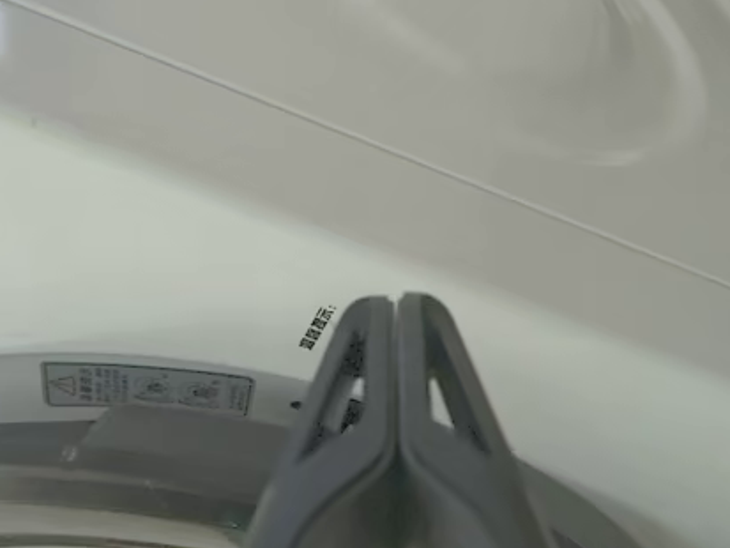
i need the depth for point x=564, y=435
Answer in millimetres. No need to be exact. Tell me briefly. 280 mm or so.
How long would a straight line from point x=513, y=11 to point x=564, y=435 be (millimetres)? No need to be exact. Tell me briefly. Straight line: 184 mm.
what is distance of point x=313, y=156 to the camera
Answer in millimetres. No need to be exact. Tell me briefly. 254 mm.
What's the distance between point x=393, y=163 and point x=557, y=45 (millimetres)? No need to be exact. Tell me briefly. I get 136 mm.
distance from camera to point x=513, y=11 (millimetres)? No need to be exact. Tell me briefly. It's about 366 mm away.
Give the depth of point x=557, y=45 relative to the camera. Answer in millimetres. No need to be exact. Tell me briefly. Roughly 362 mm.
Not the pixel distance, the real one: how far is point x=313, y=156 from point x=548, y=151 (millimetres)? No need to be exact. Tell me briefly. Just about 95 mm.
